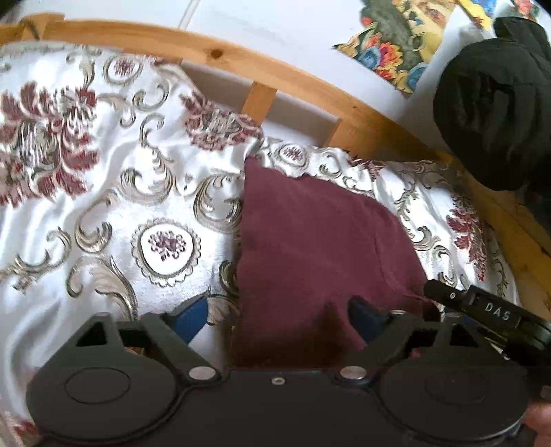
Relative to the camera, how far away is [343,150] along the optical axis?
51.1 cm

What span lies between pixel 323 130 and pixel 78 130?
0.440 m

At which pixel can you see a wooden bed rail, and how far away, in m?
(275,75), 0.397 m

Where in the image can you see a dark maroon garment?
(310, 248)

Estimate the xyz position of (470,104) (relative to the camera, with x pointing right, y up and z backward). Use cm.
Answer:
(29.0, 20.2, -26.9)

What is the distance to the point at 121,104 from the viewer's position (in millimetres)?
276

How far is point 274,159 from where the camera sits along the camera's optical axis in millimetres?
393

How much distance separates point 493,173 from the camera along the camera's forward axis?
31.6 centimetres

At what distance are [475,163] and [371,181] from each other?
0.651ft

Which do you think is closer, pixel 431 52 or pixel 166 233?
pixel 166 233

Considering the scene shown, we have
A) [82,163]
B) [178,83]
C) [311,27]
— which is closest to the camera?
[82,163]

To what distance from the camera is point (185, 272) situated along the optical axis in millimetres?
204

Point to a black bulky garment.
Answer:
[492, 102]

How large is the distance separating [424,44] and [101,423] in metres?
0.750

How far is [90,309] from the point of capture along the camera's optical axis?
0.476 ft

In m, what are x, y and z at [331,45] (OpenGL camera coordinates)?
(0.111, 0.403, -0.423)

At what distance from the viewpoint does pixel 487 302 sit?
0.149 metres

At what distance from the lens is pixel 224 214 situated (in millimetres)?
273

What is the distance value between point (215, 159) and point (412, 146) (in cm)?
45.6

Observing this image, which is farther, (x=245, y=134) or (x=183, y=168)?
(x=245, y=134)
